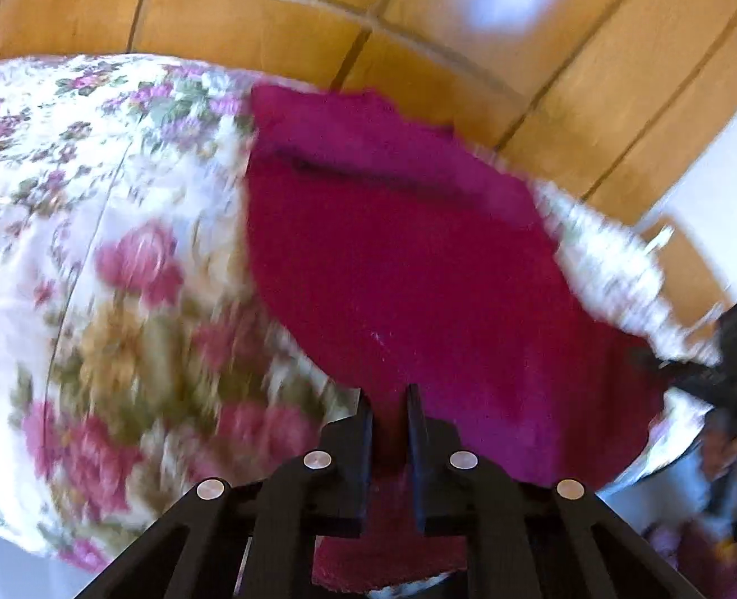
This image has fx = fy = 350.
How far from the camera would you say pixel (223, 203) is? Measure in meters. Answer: 0.240 m
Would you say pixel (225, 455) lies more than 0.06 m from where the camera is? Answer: yes
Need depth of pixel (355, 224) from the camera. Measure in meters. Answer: 0.263 m
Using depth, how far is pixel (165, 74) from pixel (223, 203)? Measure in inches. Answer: 10.4 in
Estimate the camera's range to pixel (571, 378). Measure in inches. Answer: 10.2 in
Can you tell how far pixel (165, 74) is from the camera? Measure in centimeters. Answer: 30.8 cm
